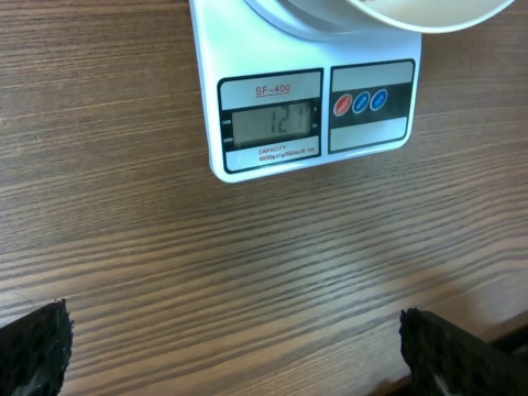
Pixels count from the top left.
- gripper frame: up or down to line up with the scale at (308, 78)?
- up
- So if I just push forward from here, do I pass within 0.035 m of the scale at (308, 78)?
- no
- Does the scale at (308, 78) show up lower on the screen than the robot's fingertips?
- no
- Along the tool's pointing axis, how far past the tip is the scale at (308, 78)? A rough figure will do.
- ~0.15 m
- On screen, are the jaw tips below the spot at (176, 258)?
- yes
